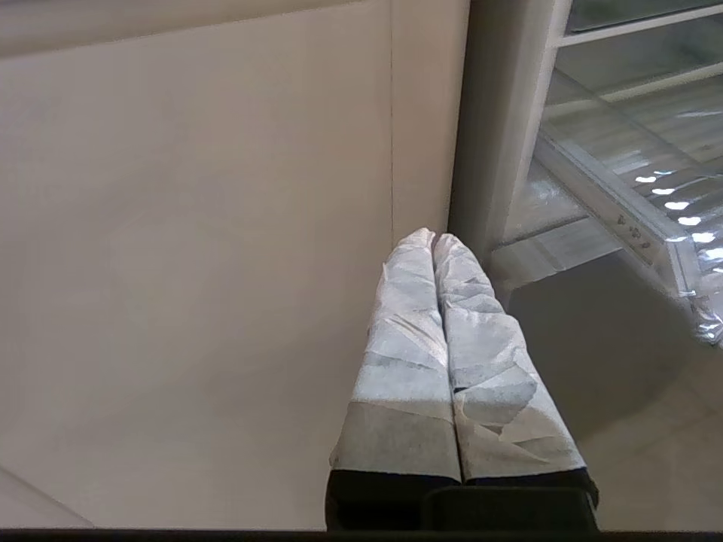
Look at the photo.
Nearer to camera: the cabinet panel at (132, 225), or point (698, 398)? The cabinet panel at (132, 225)
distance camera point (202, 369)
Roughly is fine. 55 centimetres
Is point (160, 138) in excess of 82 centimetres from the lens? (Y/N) N
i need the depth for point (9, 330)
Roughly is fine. 41 centimetres
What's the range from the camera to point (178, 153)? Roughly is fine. 37 centimetres
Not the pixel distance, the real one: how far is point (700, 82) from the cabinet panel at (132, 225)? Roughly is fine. 73 centimetres
